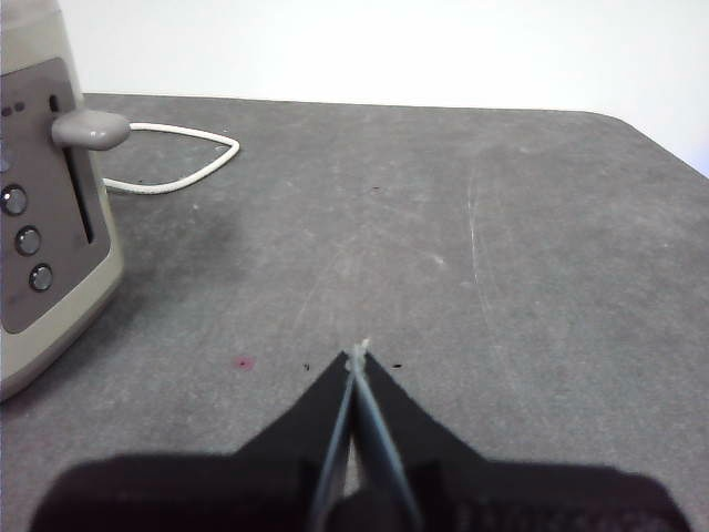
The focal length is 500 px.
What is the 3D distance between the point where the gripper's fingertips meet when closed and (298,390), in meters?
0.148

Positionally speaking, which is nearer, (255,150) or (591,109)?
(255,150)

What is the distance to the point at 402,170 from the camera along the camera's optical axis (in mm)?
532

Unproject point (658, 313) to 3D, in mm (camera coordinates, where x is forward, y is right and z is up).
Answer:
(347, 204, -34)

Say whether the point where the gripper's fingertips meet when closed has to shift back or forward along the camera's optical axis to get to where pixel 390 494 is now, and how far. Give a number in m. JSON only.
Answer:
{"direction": "back", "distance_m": 0.050}

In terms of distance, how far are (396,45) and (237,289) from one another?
490mm

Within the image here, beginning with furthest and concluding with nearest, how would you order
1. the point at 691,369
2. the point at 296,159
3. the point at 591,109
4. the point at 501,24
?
the point at 591,109 > the point at 501,24 > the point at 296,159 > the point at 691,369

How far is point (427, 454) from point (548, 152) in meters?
0.583

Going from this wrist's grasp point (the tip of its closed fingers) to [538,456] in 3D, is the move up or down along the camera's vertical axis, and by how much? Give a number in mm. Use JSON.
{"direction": "down", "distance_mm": 68}

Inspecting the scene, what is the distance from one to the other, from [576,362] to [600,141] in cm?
43.8

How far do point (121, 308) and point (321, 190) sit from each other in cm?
22.1

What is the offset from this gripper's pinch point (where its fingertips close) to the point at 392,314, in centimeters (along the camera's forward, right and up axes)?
(19.6, 2.0, -0.7)

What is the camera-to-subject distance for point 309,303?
334 millimetres

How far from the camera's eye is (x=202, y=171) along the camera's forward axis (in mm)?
488

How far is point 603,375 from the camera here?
0.294 m

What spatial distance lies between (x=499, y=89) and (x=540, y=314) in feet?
1.604

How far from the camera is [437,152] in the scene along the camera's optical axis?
0.579 meters

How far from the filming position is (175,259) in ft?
1.206

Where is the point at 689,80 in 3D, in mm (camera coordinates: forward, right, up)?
(719, 469, 265)

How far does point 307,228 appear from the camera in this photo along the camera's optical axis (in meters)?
0.417

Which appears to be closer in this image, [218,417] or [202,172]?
[218,417]

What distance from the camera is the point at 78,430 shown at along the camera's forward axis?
0.794ft

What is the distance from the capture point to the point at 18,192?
0.219m

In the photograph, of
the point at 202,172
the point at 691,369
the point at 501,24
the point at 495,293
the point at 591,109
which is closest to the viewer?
the point at 691,369

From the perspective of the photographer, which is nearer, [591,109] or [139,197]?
[139,197]

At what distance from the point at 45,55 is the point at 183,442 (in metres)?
0.189

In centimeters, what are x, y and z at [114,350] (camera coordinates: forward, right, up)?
(28.8, -14.2, -5.0)
